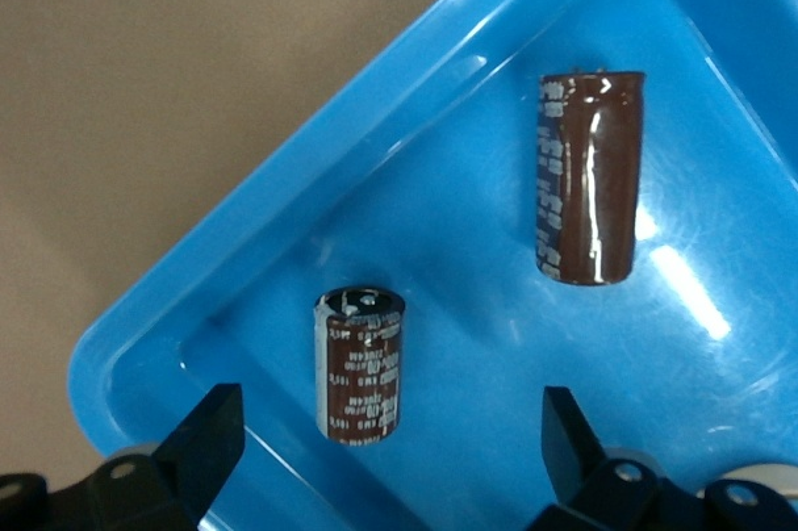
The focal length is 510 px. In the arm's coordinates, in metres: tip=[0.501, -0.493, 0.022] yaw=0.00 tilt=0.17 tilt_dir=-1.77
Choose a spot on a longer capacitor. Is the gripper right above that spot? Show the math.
Longer capacitor: pixel (590, 176)
Spot straight below the gripper: (393, 409)
Gap right in the picture ≈ 0.057 m
Gap up in the picture ≈ 0.078 m
Picture right, in the arm's axes = (cos(yaw), sin(yaw)) = (cos(0.00), sin(0.00)) = (1.000, 0.000)
Picture up, in the arm's axes = (-sin(yaw), cos(yaw)) = (0.000, 1.000)
Move = gap right × picture right + gap up × picture up = 0.057 × (1.000, 0.000) + 0.078 × (0.000, 1.000) = (0.057, 0.078) m
Target = tip + move = (0.501, -0.493) + (0.057, 0.078) = (0.558, -0.415) m
Length of the move = √(0.057² + 0.078²) = 0.097 m
Lined up (within 0.02 m)? 0.097 ≥ 0.02, so no
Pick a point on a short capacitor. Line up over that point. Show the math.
Short capacitor: pixel (360, 362)
Spot straight below the gripper: (393, 409)
Gap right in the picture ≈ -0.010 m
Gap up in the picture ≈ 0.020 m
Picture right, in the arm's axes = (cos(yaw), sin(yaw)) = (cos(0.00), sin(0.00)) = (1.000, 0.000)
Picture up, in the arm's axes = (-sin(yaw), cos(yaw)) = (0.000, 1.000)
Move = gap right × picture right + gap up × picture up = -0.010 × (1.000, 0.000) + 0.020 × (0.000, 1.000) = (-0.010, 0.020) m
Target = tip + move = (0.501, -0.493) + (-0.010, 0.020) = (0.491, -0.473) m
Length of the move = √((-0.010)² + 0.020²) = 0.022 m
Lined up before moving (within 0.02 m)? 0.022 ≥ 0.02, so no
